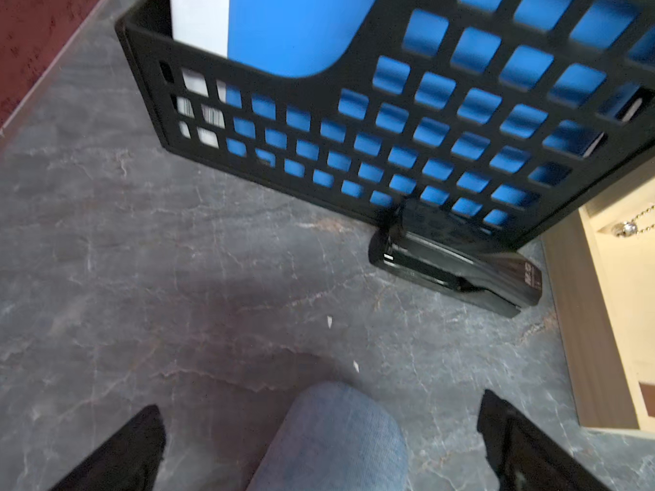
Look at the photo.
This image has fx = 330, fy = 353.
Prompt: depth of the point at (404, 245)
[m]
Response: About 0.19 metres.

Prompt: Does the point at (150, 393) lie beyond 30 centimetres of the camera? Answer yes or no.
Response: No.

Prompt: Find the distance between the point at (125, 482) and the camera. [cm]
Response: About 8 centimetres.

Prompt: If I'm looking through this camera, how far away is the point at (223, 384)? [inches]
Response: About 7 inches.

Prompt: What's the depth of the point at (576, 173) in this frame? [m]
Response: About 0.16 metres.

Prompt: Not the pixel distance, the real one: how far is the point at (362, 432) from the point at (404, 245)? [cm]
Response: About 9 centimetres.

